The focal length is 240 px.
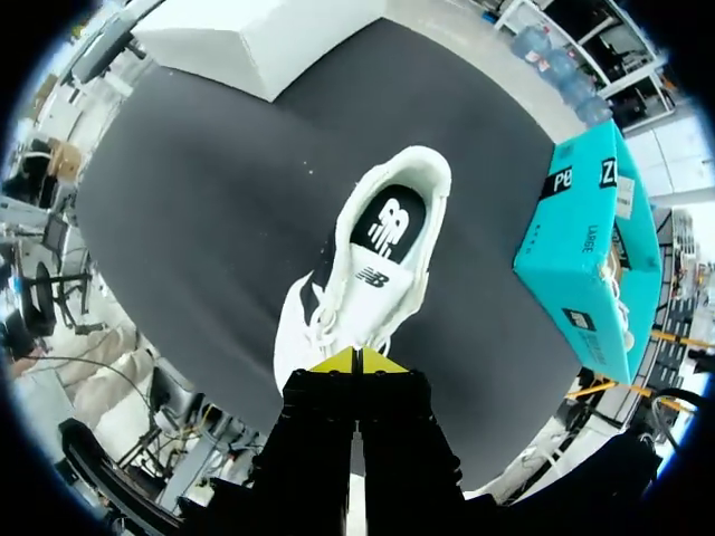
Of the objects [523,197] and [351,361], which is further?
[523,197]

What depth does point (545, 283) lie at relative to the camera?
244 millimetres

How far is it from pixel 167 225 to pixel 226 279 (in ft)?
0.422

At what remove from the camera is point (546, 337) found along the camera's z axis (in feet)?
0.996

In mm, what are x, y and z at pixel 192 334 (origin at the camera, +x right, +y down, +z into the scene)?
(-227, 97, 254)

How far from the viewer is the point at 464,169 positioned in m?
0.280

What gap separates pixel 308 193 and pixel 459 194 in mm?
190

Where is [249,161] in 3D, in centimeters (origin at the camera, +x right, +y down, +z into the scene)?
(-13.8, -12.9, 25.5)

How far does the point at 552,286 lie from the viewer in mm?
235

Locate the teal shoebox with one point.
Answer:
(587, 257)

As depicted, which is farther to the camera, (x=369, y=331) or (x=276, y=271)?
(x=276, y=271)

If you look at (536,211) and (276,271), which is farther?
(536,211)

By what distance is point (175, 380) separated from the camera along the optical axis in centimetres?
65.8

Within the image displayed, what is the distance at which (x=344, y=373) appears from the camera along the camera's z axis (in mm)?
81

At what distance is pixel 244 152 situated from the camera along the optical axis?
254 mm

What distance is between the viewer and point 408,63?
0.884 feet

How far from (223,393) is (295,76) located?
461 millimetres

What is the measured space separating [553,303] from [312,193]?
0.373 meters
